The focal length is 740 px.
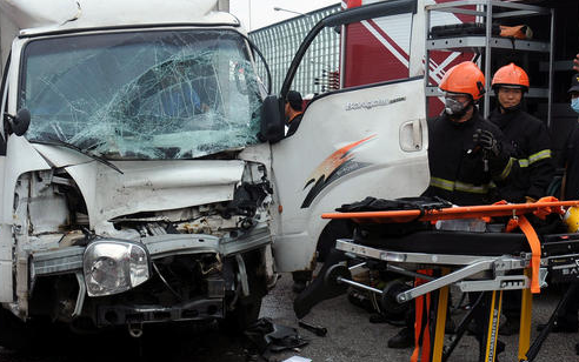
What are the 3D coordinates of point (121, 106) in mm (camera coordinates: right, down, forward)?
(-1088, -483, 4827)

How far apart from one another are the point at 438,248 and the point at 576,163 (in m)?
2.68

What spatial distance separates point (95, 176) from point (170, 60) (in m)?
1.04

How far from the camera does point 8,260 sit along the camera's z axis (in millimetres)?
4347

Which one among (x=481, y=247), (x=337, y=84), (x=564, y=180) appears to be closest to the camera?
(x=481, y=247)

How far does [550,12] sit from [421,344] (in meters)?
4.39

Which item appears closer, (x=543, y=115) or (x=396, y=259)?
(x=396, y=259)

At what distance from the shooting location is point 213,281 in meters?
4.28

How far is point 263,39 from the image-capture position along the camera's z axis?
39.5ft

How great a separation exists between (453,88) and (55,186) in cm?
261

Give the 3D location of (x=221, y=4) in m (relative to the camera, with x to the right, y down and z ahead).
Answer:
(-0.56, -1.48, 6.25)

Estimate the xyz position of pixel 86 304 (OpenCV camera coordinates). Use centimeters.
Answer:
(-115, 70, 416)

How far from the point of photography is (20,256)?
4229 mm

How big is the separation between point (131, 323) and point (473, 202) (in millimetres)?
2376

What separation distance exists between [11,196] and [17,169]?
0.53 ft

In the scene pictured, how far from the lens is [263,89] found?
547 centimetres

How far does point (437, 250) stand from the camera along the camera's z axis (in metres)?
3.31

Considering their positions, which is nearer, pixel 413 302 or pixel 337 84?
pixel 413 302

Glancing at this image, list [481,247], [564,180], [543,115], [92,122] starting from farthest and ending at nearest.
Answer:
[543,115] → [564,180] → [92,122] → [481,247]

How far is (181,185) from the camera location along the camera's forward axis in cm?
462

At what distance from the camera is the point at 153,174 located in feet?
15.2

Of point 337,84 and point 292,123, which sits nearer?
point 292,123

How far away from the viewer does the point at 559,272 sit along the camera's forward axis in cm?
336
